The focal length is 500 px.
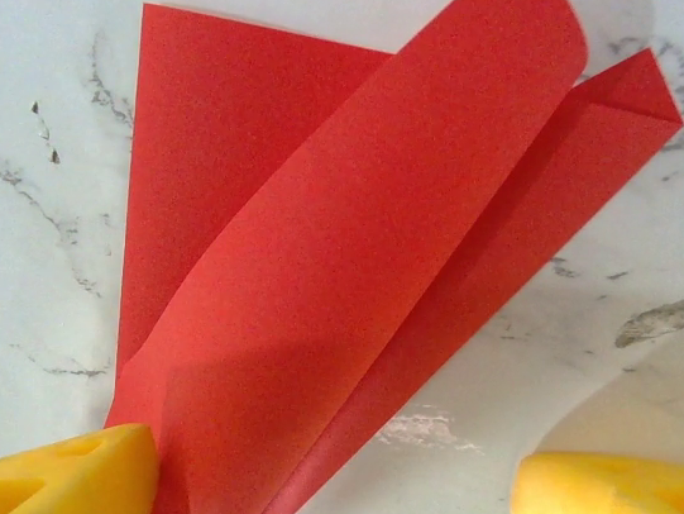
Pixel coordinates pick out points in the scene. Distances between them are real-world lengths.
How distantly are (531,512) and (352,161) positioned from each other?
0.06 metres

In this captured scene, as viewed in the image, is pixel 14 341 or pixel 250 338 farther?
pixel 14 341

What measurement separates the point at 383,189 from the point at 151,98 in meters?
0.04

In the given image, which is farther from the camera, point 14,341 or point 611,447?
point 14,341

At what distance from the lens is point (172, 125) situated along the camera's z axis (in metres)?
0.08

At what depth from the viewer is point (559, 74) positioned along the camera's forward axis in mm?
61

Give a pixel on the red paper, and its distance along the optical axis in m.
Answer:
[360, 270], 0.072 m

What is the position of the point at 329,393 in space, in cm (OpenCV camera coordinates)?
(-0.2, 2.1, 7.8)

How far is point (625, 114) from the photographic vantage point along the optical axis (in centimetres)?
6.1

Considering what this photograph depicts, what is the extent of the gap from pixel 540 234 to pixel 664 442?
0.04m

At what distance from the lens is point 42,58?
0.285 ft

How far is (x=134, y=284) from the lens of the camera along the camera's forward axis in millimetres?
93

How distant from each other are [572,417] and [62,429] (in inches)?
4.17

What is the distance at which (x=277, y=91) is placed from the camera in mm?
75

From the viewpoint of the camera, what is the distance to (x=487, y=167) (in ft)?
0.21

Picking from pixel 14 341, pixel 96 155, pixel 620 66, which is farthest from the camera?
pixel 14 341

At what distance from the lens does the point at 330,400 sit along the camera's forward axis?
7.9 cm

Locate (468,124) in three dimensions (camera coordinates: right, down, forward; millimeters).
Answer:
(16, -17, 64)
